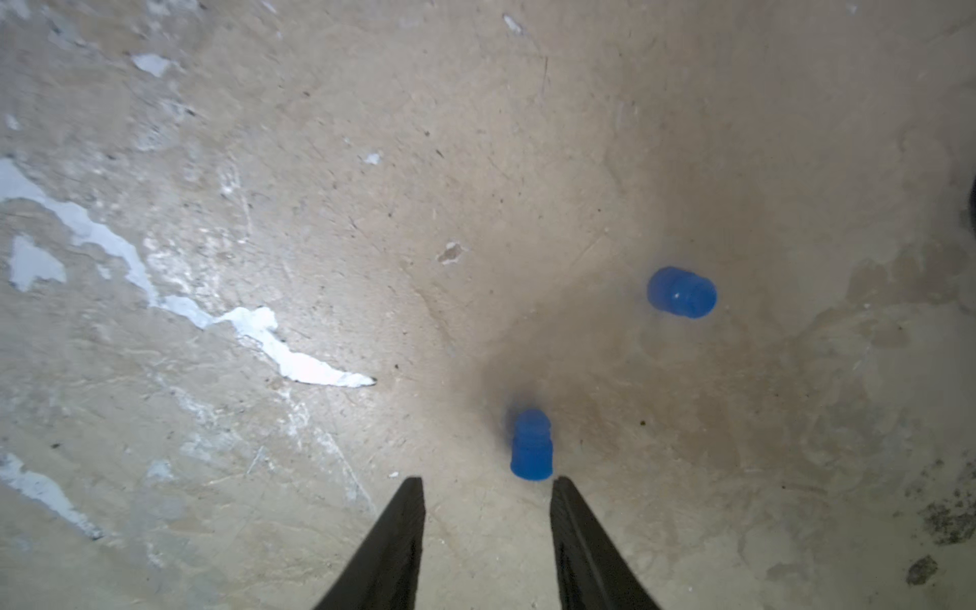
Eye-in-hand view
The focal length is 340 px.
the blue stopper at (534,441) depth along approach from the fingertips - 0.029 metres
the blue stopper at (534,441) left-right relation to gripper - right
